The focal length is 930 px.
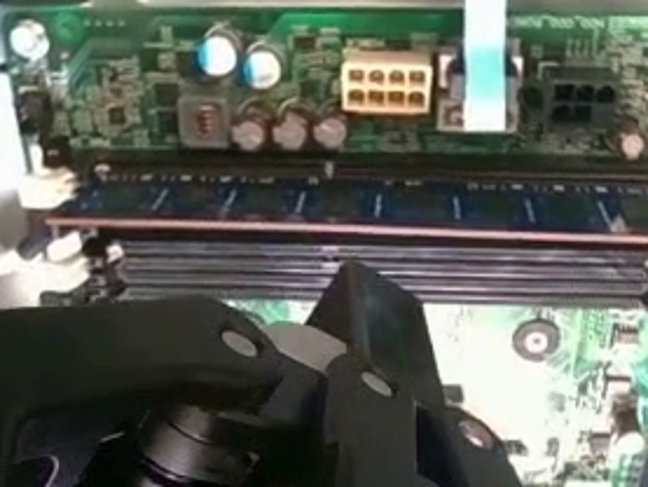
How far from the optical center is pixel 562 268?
218 millimetres

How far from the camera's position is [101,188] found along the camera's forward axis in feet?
0.68

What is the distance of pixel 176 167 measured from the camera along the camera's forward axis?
0.697 ft

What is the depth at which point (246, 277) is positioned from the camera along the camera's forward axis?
22.5cm

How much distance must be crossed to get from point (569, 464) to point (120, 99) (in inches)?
5.94

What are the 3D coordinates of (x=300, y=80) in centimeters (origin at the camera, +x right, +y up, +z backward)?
(-0.5, 3.5, -20.8)

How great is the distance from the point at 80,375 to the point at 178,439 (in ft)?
0.06

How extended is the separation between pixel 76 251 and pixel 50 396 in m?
0.14

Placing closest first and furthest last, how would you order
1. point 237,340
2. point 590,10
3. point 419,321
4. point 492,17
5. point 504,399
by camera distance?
point 237,340
point 419,321
point 492,17
point 590,10
point 504,399

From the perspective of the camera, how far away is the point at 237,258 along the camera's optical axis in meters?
0.22

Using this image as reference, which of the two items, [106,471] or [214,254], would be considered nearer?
[106,471]

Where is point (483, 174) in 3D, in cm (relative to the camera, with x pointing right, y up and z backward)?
(3.5, 1.5, -20.7)

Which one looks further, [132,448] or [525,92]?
[525,92]

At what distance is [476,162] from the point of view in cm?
21.0

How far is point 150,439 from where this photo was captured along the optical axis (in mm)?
103

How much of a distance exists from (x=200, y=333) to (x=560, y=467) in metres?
0.17

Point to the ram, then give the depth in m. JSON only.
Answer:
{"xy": [363, 204], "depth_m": 0.193}

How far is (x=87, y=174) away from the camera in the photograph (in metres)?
0.21
